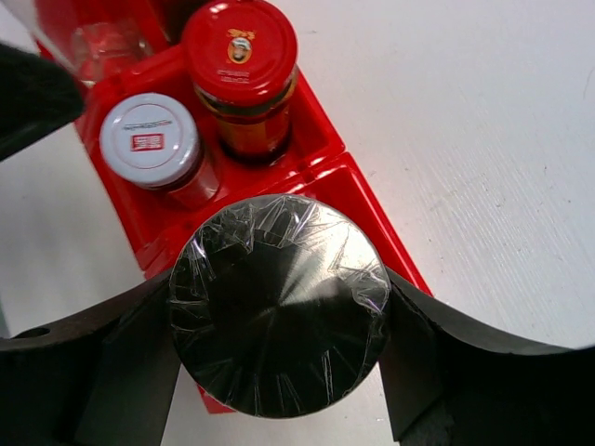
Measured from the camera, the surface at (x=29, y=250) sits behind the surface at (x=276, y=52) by 11.5 cm.
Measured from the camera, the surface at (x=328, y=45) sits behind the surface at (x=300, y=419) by 5.6 cm.
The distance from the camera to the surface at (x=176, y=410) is 29.8 cm.
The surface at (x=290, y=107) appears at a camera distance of 28.9 cm.
